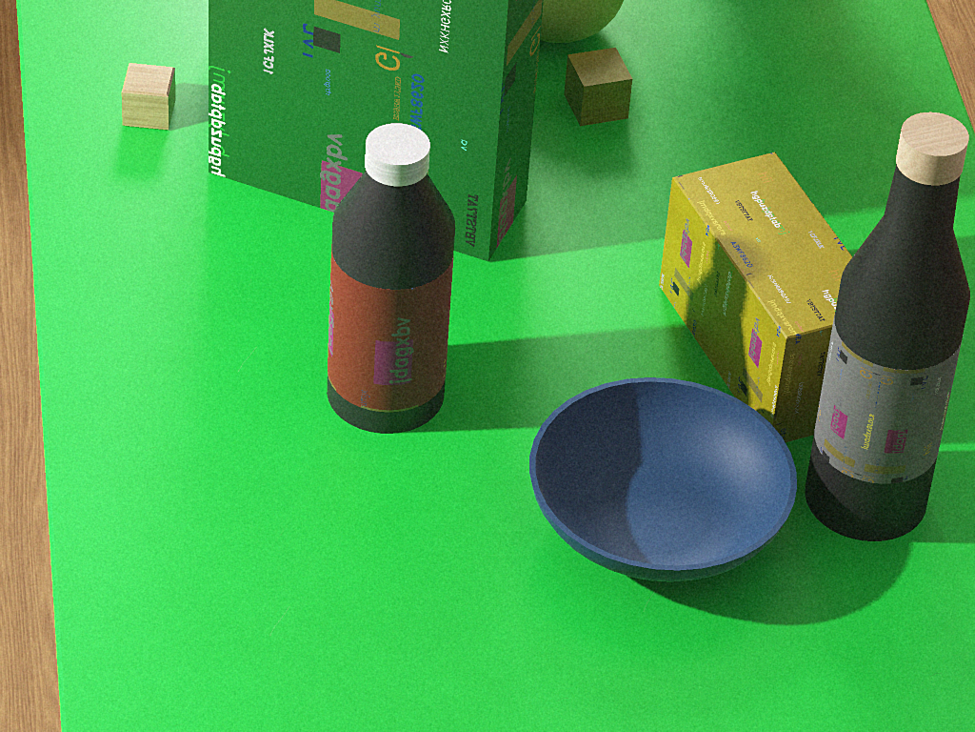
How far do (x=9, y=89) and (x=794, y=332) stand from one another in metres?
1.604

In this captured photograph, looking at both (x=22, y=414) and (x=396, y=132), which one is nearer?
(x=396, y=132)

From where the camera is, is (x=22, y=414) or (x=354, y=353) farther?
(x=22, y=414)

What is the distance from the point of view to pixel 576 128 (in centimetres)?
186.9

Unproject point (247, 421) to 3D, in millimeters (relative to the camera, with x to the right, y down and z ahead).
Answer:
(-118, 27, 1693)

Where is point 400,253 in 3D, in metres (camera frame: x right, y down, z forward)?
(-0.041, -0.053, 1.613)

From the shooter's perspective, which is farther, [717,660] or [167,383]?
[167,383]

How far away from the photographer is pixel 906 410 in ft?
5.240

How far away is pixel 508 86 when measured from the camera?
1.718 metres

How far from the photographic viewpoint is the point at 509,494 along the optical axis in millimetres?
1667

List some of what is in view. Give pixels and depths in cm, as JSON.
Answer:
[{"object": "block", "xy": [598, 86], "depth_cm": 185.4}]

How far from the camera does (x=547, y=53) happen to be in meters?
1.914

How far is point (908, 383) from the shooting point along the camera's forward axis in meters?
1.585

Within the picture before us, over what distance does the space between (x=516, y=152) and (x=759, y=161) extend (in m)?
0.127

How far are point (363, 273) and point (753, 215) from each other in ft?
0.697

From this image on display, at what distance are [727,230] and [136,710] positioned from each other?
1.262 feet

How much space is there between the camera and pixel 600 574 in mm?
1633

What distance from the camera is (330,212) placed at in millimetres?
1809
